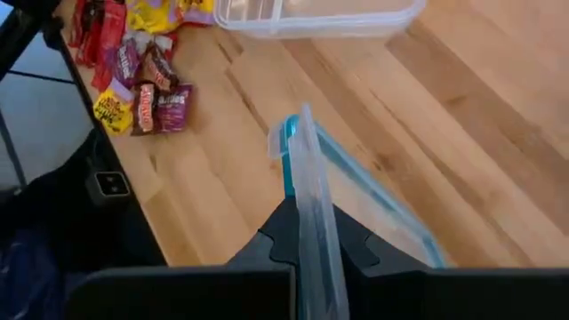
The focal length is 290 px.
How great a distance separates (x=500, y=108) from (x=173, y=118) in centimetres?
39.5

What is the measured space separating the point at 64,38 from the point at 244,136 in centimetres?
46.0

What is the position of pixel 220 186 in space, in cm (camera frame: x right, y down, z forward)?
(-8.4, 3.4, 38.6)

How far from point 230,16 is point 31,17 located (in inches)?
17.88

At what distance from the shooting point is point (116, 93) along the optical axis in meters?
0.45

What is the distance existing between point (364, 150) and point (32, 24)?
2.270ft

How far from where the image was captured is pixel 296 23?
1.205 feet

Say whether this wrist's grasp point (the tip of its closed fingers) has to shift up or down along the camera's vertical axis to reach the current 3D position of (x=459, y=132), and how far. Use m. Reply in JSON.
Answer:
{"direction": "up", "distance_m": 0.048}

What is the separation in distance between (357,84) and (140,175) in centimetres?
34.4

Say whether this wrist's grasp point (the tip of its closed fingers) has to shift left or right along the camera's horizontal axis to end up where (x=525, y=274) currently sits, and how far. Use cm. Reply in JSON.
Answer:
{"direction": "right", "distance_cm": 1.9}

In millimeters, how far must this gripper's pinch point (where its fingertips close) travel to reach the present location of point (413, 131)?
238

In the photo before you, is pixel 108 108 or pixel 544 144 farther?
pixel 108 108

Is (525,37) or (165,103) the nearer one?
(525,37)

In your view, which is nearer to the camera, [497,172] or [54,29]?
[497,172]

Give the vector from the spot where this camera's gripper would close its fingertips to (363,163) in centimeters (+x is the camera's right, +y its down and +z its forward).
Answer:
(7.8, -1.6, 21.1)

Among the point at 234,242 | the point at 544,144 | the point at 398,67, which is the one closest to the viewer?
the point at 544,144

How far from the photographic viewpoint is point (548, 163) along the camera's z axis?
259mm

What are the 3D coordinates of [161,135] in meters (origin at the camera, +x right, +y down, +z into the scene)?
(-0.185, -0.039, 0.434)

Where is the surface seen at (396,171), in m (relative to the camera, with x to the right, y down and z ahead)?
(0.121, 0.011, 0.307)

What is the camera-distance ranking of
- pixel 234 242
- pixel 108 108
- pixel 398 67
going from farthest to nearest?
pixel 108 108
pixel 234 242
pixel 398 67

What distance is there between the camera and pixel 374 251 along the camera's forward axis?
65 mm

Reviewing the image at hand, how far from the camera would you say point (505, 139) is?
10.76 inches

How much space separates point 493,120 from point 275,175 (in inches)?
9.35

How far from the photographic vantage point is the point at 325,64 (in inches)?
13.72

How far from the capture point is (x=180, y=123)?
0.41 m

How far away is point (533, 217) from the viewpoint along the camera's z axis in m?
0.26

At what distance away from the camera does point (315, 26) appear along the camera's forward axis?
358mm
